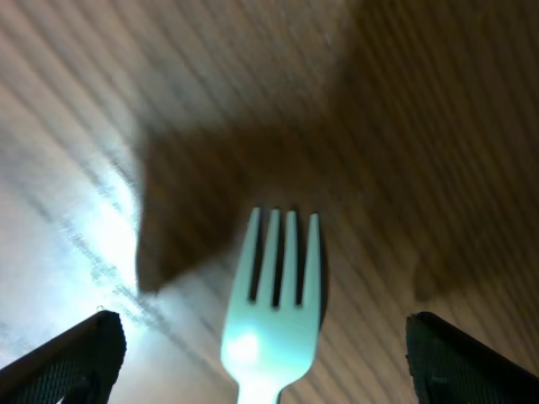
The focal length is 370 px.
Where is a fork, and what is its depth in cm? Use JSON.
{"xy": [270, 340], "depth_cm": 9.8}
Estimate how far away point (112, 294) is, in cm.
10.7
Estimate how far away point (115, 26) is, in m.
0.08
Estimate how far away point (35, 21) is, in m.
0.08
